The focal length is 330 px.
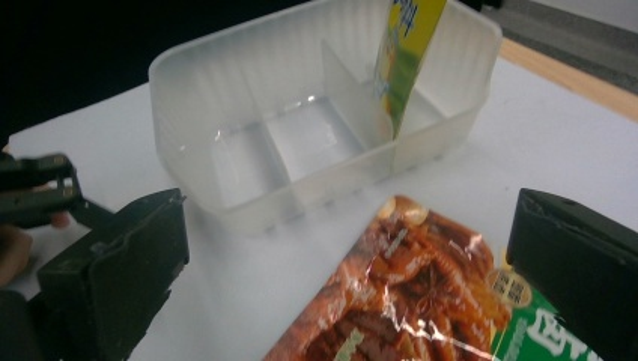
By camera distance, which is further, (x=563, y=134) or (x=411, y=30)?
(x=563, y=134)

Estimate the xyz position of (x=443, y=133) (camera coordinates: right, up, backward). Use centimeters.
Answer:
(9.2, 3.5, -24.1)

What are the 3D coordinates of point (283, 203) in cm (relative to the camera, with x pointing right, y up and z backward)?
(-2.4, -1.6, -22.7)

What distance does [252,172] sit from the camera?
29.3cm

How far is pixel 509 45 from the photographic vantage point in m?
0.39

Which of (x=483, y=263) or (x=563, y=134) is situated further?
(x=563, y=134)

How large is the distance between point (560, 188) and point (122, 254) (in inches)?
11.02

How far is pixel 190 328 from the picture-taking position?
8.50 inches

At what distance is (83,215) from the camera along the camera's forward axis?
0.20 m

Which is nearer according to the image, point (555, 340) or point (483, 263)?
point (555, 340)

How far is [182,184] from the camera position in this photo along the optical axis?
0.657 ft

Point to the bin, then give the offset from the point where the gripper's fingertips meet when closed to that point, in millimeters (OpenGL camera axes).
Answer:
(301, 151), offset (-24, 33, -189)

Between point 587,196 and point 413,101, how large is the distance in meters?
0.16

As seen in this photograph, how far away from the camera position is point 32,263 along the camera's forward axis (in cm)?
26.6

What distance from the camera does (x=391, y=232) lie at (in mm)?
230

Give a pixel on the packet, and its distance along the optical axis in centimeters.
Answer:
[407,294], 19.9 centimeters

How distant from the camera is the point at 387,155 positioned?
0.761 ft

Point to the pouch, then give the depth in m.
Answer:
[407,53], 0.194 m

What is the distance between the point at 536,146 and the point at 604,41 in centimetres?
154.8

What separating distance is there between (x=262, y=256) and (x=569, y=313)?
0.20 metres
